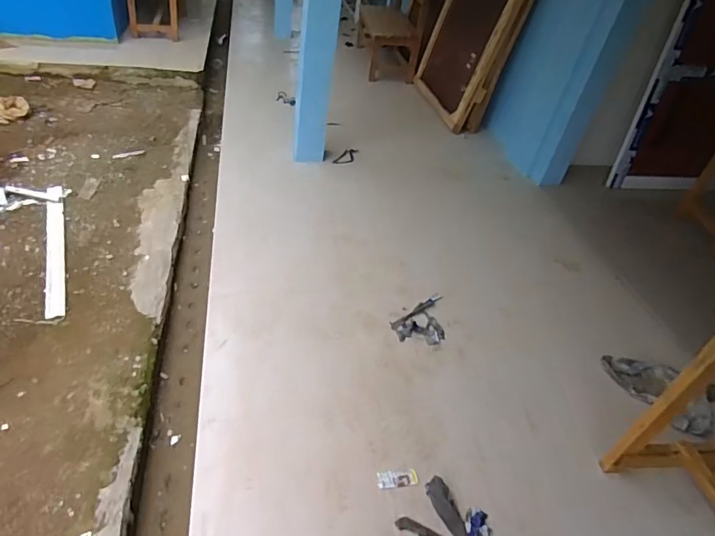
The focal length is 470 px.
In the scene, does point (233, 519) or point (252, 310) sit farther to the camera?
point (252, 310)

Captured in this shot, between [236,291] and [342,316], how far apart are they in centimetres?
49.2

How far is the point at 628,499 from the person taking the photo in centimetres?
163.9

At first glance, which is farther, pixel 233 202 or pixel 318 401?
pixel 233 202

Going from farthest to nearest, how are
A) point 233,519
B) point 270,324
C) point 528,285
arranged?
point 528,285 → point 270,324 → point 233,519

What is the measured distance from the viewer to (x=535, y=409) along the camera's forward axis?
1770mm

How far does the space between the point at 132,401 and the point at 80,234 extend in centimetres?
112.9

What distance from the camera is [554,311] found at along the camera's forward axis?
2144 millimetres

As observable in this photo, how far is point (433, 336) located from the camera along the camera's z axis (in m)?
1.991

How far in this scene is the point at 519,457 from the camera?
1704 millimetres

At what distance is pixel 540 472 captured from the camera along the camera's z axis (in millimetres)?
1690

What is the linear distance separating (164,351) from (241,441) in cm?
70.1

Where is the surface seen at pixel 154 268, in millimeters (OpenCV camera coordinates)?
(-1009, 4, 2233)

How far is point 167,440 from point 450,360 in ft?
3.769

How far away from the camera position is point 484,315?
6.821 feet

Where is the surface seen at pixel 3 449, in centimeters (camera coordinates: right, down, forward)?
(-121.0, 62.0, 150.9)

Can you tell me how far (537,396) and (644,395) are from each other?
477 millimetres

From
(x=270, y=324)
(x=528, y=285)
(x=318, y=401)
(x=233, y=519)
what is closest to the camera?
(x=233, y=519)

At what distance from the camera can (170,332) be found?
214.8 centimetres

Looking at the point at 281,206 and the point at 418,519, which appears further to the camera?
the point at 281,206

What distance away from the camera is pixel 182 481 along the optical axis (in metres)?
1.655

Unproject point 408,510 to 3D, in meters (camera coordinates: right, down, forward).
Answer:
(0.144, 0.718, 1.445)

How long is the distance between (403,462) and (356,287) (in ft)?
2.778
